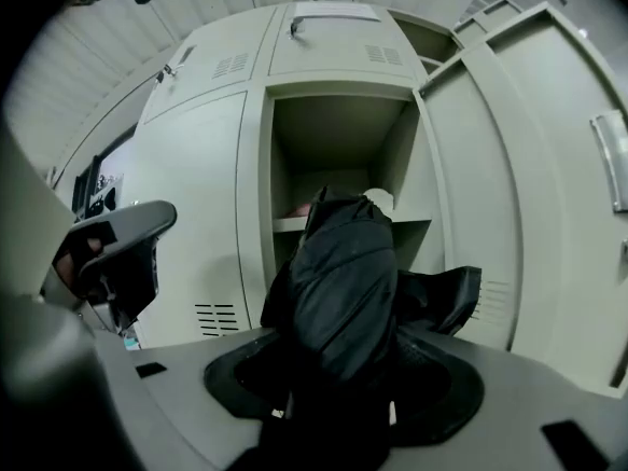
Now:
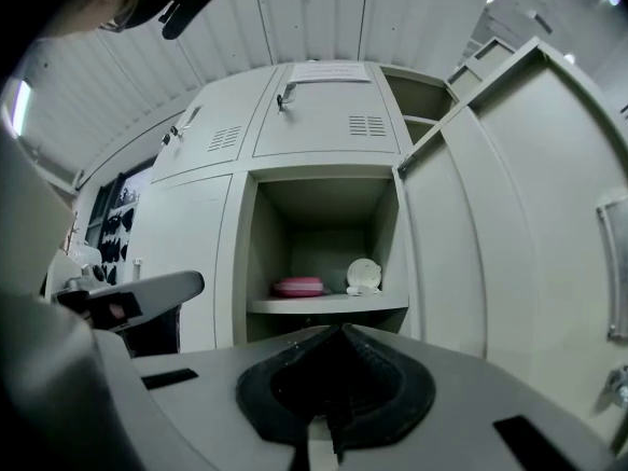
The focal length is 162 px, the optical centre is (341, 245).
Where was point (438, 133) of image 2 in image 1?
[459, 61]
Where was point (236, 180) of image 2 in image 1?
[252, 96]
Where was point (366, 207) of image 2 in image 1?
[375, 140]
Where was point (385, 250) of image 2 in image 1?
[398, 176]
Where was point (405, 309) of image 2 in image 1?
[428, 223]
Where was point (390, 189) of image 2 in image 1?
[406, 113]
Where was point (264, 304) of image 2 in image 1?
[291, 222]
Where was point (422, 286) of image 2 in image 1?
[448, 193]
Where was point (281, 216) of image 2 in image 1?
[285, 152]
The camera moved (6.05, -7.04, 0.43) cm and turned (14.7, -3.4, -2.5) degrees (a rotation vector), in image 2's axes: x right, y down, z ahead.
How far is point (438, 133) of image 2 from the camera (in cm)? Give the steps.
Match in image 1: (459, 61)
Lens distortion: too large to triangulate
Depth ≈ 16.0 cm
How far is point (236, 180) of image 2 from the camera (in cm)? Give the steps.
Match in image 1: (252, 96)
Lens distortion: too large to triangulate
Depth ≈ 23.4 cm
